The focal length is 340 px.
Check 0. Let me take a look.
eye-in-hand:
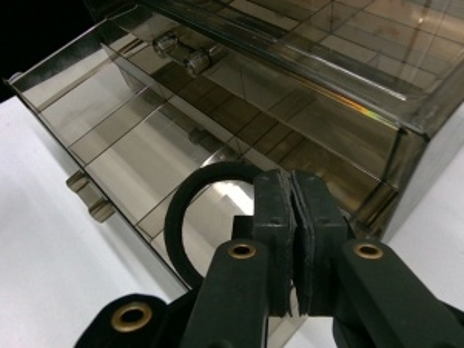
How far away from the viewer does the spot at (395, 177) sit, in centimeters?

around 11.1 centimeters

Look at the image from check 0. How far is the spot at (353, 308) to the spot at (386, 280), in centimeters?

around 1.1 centimeters

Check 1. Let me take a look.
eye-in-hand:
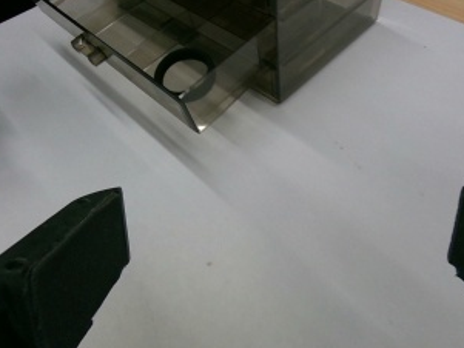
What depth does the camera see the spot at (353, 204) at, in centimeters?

around 20.7 centimeters

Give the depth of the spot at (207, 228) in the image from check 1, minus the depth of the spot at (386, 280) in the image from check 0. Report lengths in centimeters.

15.5 centimeters

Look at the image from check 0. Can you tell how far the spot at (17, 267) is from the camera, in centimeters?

around 21.6 centimeters

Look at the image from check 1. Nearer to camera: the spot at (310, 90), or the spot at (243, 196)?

the spot at (243, 196)

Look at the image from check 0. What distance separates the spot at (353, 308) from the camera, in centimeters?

around 6.6 centimeters

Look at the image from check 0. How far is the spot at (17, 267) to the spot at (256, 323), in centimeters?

around 21.7 centimeters

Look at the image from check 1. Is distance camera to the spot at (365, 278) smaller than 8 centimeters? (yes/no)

no

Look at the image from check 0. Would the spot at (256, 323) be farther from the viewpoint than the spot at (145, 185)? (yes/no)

no

